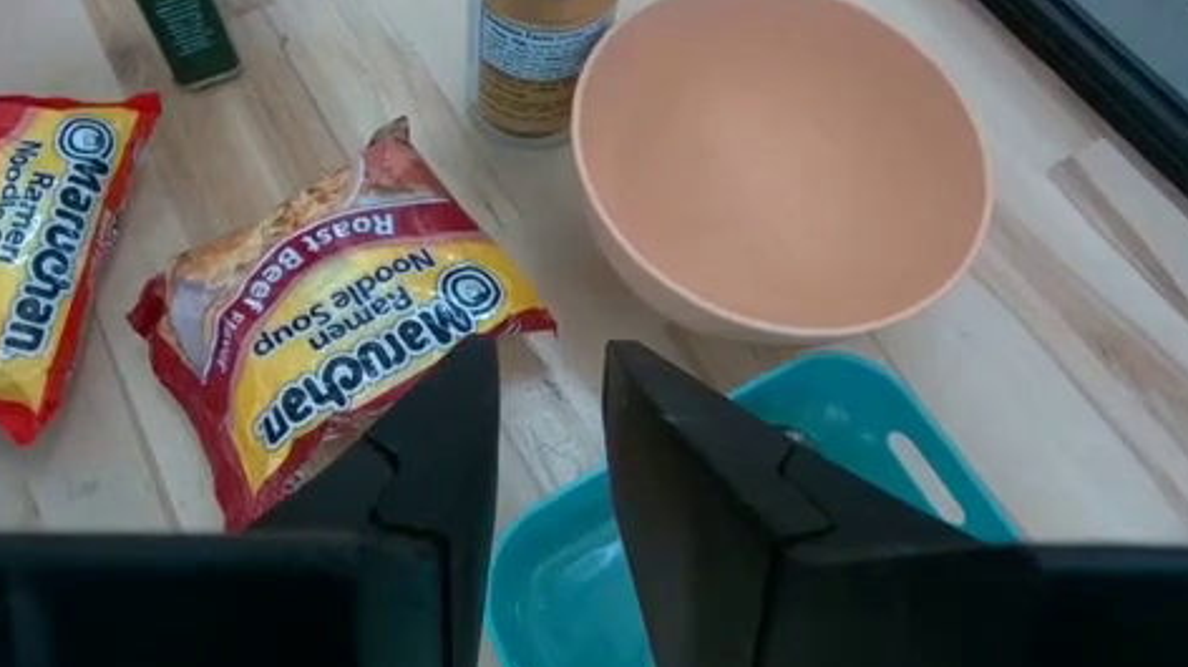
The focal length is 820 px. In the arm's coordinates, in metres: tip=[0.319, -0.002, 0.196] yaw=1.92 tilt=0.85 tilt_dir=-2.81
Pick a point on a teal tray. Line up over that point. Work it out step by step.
Teal tray: at (565, 610)
Spot straight below the gripper: (506, 535)
Offset right in the image ~ 0.022 m
Offset up in the image ~ -0.019 m
Image right, in the arm's axes = (cos(yaw), sin(yaw)) = (cos(1.92), sin(1.92)) = (-0.342, 0.940)
Image up, in the arm's axes = (-sin(yaw), cos(yaw)) = (-0.940, -0.342)
Move = offset right * image right + offset up * image up = 0.022 * (-0.342, 0.940) + (-0.019) * (-0.940, -0.342) = (0.010, 0.027) m
Target = tip + move = (0.319, -0.002) + (0.010, 0.027) = (0.329, 0.025) m
Length of the move = sqrt(0.010**2 + 0.027**2) = 0.029 m
Lined up already (within 0.02 m)? 0.029 >= 0.02, so no
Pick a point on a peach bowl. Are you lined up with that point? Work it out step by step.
Peach bowl: at (784, 162)
Spot straight below the gripper: (506, 535)
Offset right in the image ~ 0.123 m
Offset up in the image ~ 0.156 m
Image right, in the arm's axes = (cos(yaw), sin(yaw)) = (cos(1.92), sin(1.92)) = (-0.342, 0.940)
Image up, in the arm's axes = (-sin(yaw), cos(yaw)) = (-0.940, -0.342)
Move = offset right * image right + offset up * image up = 0.123 * (-0.342, 0.940) + 0.156 * (-0.940, -0.342) = (-0.189, 0.062) m
Target = tip + move = (0.319, -0.002) + (-0.189, 0.062) = (0.130, 0.060) m
Length of the move = sqrt((-0.189)**2 + 0.062**2) = 0.199 m
Lined up (within 0.02 m)? 0.199 >= 0.02, so no
